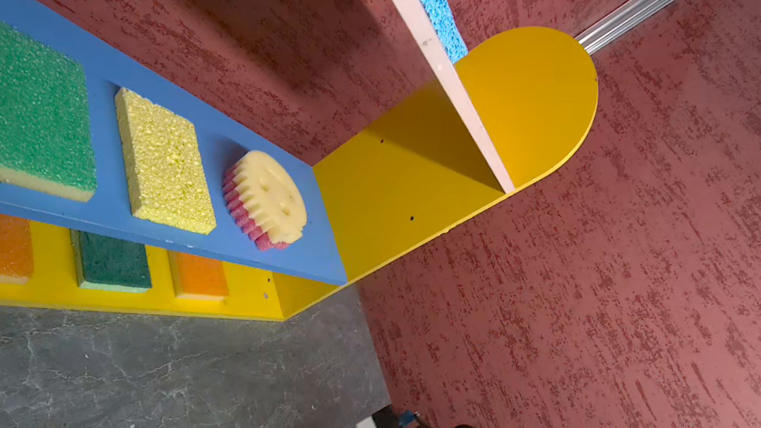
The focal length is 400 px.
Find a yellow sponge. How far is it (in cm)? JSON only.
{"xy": [160, 142], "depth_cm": 37.5}
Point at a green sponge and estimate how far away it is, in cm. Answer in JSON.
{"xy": [29, 110], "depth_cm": 27.5}
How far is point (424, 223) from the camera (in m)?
0.56
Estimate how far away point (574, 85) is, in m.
0.48
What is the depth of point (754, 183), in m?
0.67
